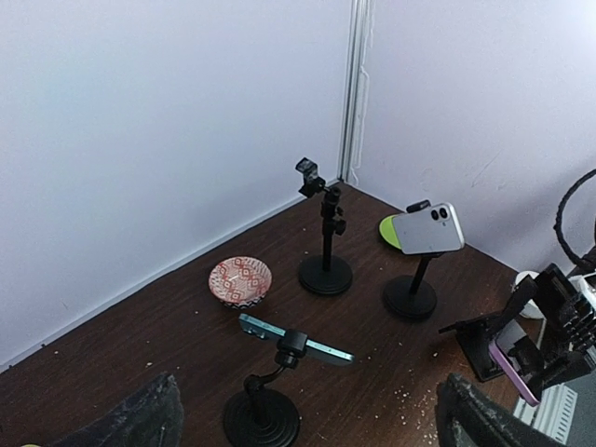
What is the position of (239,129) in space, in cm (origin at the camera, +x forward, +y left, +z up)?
(66.2, 14.8, 23.0)

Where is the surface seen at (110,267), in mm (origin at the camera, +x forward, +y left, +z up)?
(556, 402, -71)

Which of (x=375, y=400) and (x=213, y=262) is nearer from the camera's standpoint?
(x=375, y=400)

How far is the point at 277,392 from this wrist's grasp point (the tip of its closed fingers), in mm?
399

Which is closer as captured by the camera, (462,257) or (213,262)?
(213,262)

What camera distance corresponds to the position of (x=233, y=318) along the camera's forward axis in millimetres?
561

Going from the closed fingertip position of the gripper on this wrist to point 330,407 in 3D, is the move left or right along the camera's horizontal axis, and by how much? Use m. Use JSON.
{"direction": "right", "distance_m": 0.036}

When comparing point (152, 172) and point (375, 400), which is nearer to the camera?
point (375, 400)

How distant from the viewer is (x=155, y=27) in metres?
0.417

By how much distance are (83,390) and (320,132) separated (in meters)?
0.848

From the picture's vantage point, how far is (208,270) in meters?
0.657

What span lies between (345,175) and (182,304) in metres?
0.681

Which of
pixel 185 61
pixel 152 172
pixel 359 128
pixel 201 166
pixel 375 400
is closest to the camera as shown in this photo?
pixel 375 400

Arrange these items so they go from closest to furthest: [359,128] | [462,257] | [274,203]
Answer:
[462,257]
[274,203]
[359,128]

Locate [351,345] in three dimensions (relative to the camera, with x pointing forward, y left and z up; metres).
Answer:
(0.524, -0.080, -0.198)

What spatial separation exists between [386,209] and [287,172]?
11.72 inches

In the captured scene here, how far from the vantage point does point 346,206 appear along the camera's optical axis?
0.879 metres

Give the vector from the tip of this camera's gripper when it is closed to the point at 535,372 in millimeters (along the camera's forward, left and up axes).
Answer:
(123, -211, -76)

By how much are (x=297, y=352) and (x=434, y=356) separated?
30.6 cm

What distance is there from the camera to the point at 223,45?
53.0 cm

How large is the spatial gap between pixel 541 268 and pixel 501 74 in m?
0.514

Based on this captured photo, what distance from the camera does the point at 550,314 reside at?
0.799 feet

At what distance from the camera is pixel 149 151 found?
0.526 m

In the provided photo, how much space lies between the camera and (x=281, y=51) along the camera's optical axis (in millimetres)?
639

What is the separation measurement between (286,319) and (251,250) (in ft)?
0.701

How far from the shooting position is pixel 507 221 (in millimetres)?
714

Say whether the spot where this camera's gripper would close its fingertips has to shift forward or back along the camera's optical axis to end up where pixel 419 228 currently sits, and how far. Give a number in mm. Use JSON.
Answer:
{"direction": "forward", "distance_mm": 375}
